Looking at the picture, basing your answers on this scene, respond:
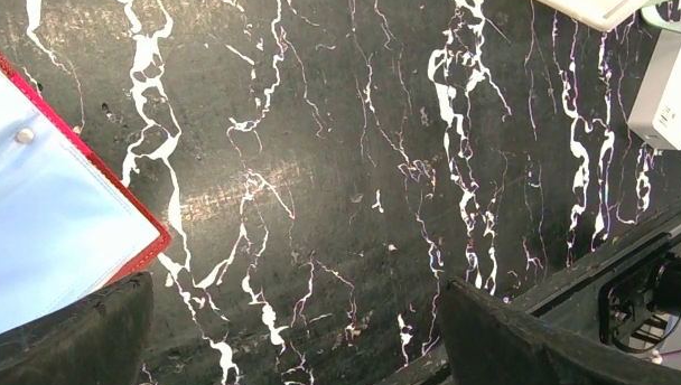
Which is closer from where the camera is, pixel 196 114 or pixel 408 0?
pixel 196 114

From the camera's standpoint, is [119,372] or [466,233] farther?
[466,233]

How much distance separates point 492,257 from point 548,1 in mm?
187

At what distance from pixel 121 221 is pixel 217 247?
0.186 feet

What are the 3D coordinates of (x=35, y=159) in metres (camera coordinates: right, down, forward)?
(-0.132, -0.014, 0.199)

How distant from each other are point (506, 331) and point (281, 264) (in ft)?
0.64

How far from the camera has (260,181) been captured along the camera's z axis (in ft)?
0.88

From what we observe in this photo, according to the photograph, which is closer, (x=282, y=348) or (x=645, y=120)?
(x=282, y=348)

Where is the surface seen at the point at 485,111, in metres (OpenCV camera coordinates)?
(0.103, -0.058, 0.362)

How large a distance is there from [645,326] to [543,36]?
36.3cm

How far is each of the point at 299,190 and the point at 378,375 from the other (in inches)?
6.06

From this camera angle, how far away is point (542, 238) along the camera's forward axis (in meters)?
0.43

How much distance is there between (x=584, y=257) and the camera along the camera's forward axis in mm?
469

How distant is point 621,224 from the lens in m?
0.50

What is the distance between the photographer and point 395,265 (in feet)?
1.10

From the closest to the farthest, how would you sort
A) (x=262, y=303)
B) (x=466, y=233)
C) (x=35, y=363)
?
(x=35, y=363) → (x=262, y=303) → (x=466, y=233)

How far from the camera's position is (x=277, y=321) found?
28.9cm

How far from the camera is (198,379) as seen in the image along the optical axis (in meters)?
0.27

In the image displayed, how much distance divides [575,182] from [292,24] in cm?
30.0

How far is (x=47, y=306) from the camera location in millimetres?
204

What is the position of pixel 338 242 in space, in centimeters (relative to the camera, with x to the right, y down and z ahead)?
(-0.2, 3.2, 30.6)

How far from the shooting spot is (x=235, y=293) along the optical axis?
27.0cm

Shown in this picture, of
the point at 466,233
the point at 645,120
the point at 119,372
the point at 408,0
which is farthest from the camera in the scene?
the point at 645,120
